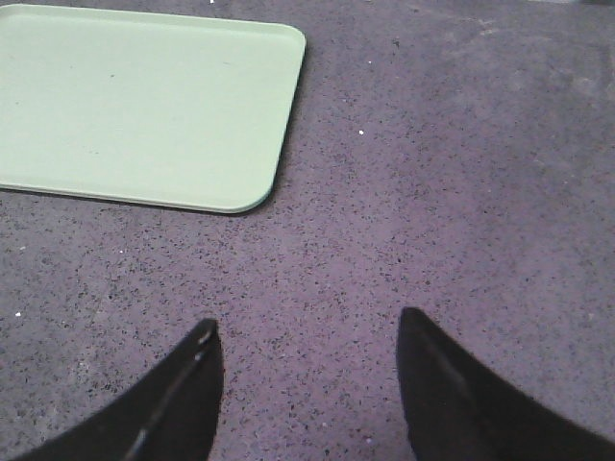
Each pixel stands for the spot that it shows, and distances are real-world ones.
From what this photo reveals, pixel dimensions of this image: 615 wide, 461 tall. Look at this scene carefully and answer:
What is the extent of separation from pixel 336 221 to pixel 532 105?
244 millimetres

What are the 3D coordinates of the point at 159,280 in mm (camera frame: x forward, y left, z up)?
(356, 109, -46)

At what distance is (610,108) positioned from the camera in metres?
0.467

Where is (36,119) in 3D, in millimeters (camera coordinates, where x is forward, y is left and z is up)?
(458, 257, 96)

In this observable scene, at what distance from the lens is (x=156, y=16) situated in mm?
551

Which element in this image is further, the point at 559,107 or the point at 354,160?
the point at 559,107

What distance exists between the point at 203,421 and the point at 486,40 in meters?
0.550

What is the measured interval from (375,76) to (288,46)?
0.105 meters

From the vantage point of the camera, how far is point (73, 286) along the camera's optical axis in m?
0.353

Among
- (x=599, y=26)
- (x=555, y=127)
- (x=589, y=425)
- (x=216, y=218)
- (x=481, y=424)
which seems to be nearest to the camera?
(x=481, y=424)

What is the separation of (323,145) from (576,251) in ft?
0.739

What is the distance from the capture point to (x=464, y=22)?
55.7 cm

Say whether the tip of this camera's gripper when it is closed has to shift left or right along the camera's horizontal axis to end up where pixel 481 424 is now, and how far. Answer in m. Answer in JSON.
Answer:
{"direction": "right", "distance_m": 0.022}

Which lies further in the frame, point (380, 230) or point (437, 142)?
point (437, 142)

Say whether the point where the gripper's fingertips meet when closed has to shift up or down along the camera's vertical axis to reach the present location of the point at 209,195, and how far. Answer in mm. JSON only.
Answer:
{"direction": "up", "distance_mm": 52}

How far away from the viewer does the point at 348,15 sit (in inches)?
22.38

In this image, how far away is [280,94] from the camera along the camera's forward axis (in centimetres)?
48.0

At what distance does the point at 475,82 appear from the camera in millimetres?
493

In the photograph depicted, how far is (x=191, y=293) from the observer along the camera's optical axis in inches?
13.74

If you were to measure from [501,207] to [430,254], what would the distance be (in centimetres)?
8.0

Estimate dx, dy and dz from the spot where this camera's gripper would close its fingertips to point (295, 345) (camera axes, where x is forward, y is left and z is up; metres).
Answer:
(0.208, 0.009, -0.054)

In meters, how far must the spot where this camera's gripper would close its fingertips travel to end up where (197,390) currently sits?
0.035

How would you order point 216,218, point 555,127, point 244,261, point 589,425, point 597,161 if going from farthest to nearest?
point 555,127 > point 597,161 > point 216,218 > point 244,261 > point 589,425

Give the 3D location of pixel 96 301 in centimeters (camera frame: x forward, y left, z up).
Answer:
(34.6, 15.1, -5.9)

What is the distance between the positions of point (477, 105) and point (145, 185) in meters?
0.325

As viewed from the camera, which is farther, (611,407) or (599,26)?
(599,26)

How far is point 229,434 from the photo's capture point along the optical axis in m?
0.292
